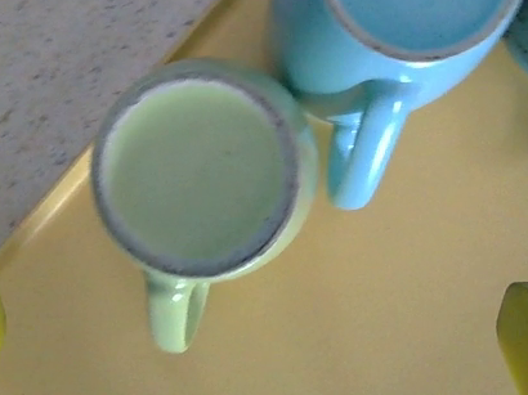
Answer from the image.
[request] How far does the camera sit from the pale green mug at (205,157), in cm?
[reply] 13.8 cm
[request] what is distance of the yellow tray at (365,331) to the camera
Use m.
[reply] 0.233 m
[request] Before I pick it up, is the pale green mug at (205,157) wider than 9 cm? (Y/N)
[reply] N
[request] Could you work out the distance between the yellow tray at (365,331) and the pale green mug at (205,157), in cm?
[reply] 14.6 cm
